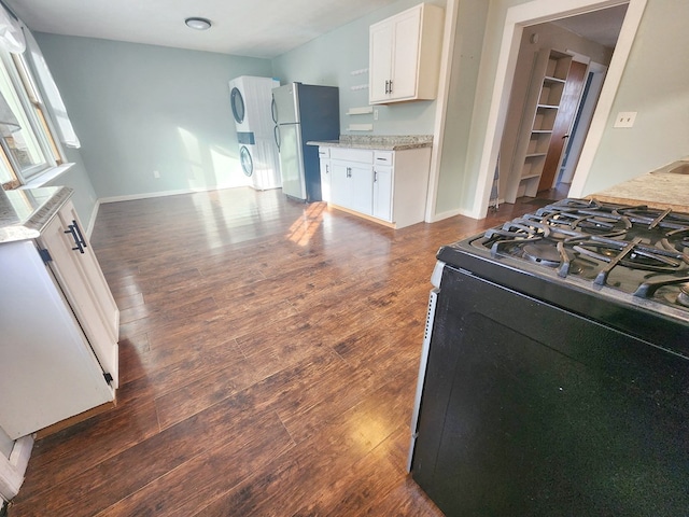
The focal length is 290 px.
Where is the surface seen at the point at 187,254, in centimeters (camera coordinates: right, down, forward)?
(-148, -4, 270)

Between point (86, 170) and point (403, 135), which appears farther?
point (86, 170)

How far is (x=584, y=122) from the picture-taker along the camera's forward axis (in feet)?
17.7

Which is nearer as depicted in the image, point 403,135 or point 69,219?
point 69,219

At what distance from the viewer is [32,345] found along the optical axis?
98cm

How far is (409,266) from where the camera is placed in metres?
2.39

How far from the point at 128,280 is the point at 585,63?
6.58 m

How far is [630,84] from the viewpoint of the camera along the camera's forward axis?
2182 mm

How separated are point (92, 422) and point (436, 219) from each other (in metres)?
3.39

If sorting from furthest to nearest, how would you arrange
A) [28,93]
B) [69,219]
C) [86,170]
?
[86,170]
[28,93]
[69,219]

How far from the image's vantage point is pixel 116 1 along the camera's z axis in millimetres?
2922

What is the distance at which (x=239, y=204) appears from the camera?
175 inches

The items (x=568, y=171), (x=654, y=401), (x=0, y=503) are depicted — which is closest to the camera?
(x=654, y=401)

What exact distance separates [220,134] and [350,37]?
2.90 metres

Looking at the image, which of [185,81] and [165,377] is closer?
[165,377]

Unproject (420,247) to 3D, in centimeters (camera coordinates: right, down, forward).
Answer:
(73, -11, 277)

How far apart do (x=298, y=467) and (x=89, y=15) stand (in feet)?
16.3

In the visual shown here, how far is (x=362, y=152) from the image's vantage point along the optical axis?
3266 mm

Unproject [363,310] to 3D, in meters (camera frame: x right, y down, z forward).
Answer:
(0.12, 0.34, 1.84)

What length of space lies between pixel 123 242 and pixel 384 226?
283cm

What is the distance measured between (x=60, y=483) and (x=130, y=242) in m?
2.59

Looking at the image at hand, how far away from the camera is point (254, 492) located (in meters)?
0.94

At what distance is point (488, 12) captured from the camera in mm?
2877
